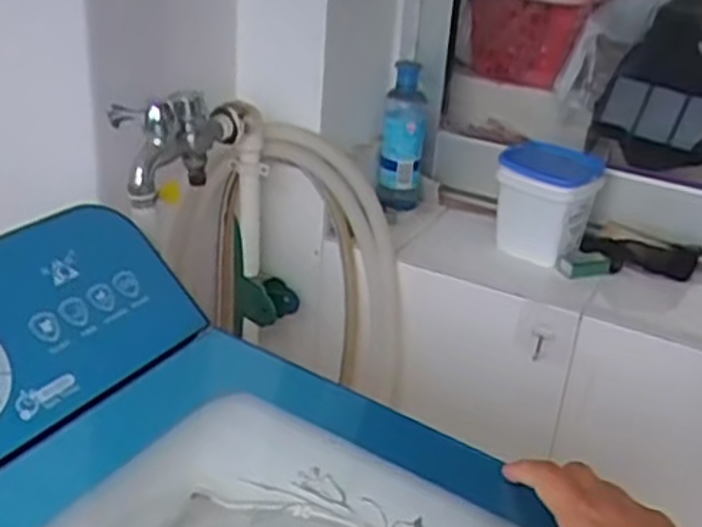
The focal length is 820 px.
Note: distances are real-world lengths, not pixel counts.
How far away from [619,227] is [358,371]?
1.082ft

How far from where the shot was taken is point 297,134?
2.651 ft

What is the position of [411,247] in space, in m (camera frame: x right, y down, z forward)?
(0.067, -0.018, 0.912)

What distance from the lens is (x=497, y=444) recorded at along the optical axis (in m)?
0.887

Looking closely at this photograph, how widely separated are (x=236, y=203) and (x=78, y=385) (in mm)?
326

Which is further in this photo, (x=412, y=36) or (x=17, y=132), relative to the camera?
(x=412, y=36)

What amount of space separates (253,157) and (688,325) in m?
0.493

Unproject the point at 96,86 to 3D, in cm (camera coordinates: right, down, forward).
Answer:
(-21.5, -15.0, 70.4)

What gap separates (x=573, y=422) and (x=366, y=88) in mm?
435

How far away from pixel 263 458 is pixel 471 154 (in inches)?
19.92

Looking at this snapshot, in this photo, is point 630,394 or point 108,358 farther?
point 630,394

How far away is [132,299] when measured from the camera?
24.25 inches

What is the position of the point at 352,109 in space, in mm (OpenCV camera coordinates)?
(2, -183, 974)

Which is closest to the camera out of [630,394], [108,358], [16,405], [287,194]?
[16,405]

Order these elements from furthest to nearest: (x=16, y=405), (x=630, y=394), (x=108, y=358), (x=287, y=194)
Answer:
1. (x=287, y=194)
2. (x=630, y=394)
3. (x=108, y=358)
4. (x=16, y=405)

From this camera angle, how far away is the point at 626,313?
2.861ft

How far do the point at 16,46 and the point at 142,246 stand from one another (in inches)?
9.38

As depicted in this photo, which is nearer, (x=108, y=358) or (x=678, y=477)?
(x=108, y=358)

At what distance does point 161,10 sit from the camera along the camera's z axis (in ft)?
2.899

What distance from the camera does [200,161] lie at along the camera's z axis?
733mm

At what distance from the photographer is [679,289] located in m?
0.844

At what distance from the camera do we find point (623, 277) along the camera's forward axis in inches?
32.77

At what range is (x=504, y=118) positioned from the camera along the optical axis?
99.0cm
